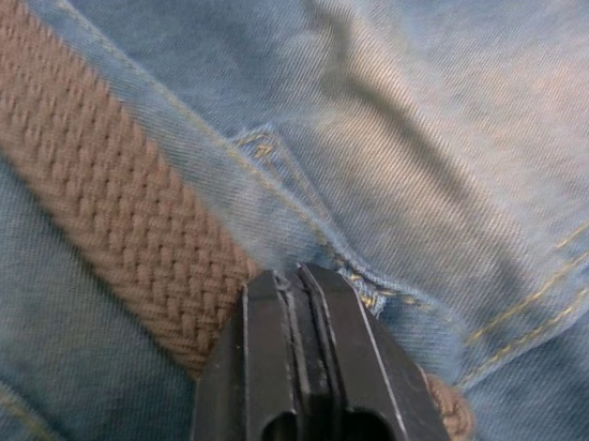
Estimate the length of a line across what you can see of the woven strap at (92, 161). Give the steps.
Actual size ≈ 3.0 cm
Endpoints: (42, 203), (137, 125)
Apparent size = sqrt((137 - 42)^2 + (203 - 125)^2) = 123 px
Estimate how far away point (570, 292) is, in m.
0.099
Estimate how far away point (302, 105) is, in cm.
12.0
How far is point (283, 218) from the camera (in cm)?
10.3
